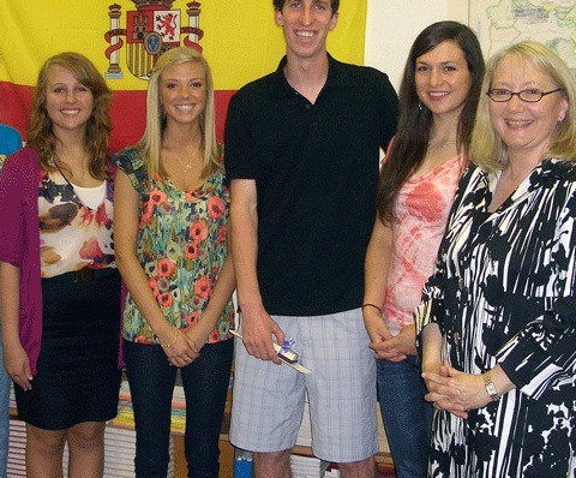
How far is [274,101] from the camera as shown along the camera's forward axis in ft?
7.03

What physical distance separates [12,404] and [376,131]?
5.92 ft

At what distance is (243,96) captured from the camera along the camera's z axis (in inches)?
86.9

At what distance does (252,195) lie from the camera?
2156 millimetres

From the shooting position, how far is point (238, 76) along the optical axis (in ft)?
9.73

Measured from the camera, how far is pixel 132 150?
2.27m

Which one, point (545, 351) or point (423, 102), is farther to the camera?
point (423, 102)

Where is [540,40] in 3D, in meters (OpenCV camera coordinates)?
(0.92, -0.73, 2.74)

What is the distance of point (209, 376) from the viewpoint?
2.22 metres

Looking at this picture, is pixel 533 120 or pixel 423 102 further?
pixel 423 102

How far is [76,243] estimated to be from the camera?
225 centimetres

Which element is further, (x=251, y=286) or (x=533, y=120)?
(x=251, y=286)

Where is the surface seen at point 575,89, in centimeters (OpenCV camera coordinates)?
(58, -30, 152)

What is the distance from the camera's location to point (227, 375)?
2.27 meters

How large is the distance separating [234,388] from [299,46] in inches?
40.0

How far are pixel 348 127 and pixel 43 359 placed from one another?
1.15 m

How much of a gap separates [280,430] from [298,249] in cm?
54

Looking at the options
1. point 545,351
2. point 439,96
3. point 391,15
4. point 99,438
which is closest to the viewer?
point 545,351

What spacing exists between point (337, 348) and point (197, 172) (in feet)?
2.25

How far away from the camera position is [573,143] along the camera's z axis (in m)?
1.51

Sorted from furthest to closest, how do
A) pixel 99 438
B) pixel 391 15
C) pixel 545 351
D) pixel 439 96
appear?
pixel 391 15 → pixel 99 438 → pixel 439 96 → pixel 545 351

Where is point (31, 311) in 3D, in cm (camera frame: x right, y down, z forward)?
(-78, 22, 223)

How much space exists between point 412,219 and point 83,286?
1.01 m
